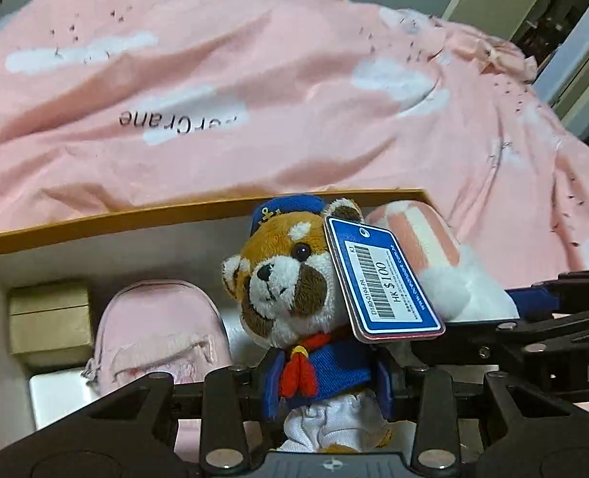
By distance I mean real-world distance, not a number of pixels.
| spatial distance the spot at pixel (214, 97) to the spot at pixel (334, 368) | 309 millimetres |
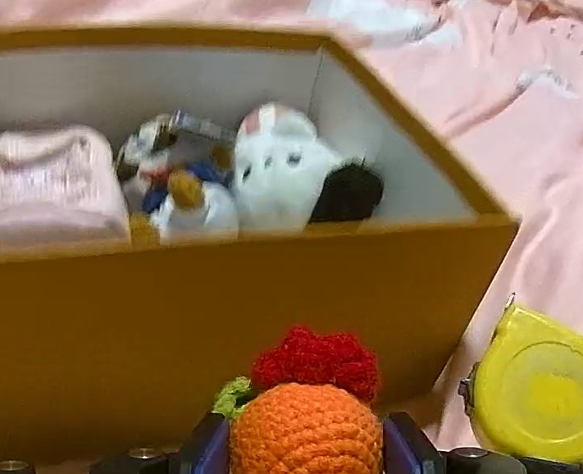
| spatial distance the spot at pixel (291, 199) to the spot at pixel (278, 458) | 207 millimetres |
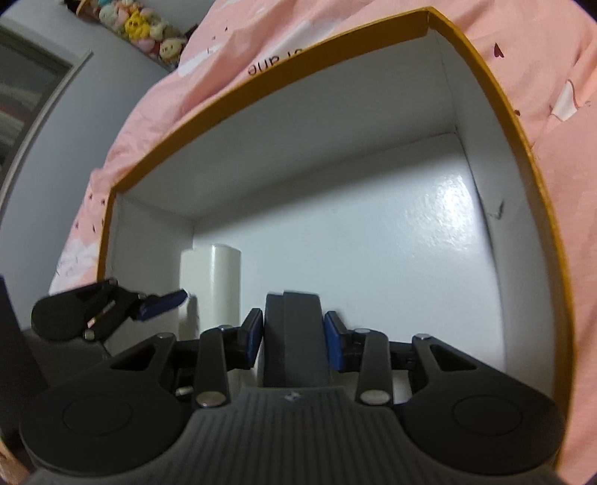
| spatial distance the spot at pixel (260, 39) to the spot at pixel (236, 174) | 237 millimetres |
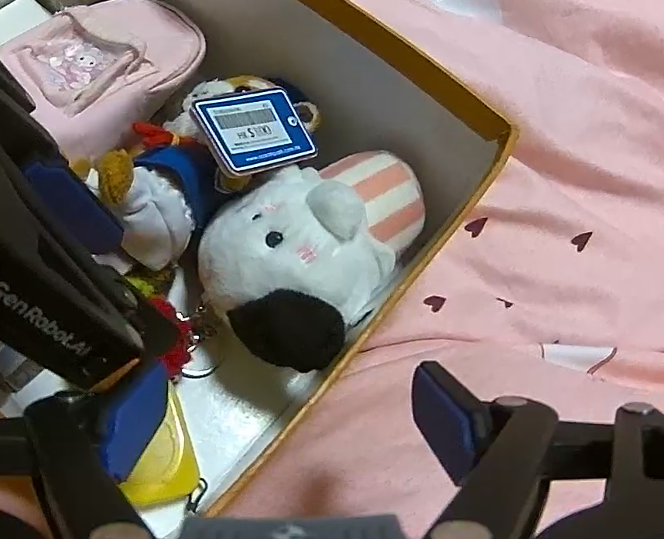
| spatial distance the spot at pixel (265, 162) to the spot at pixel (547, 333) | 146 millimetres |
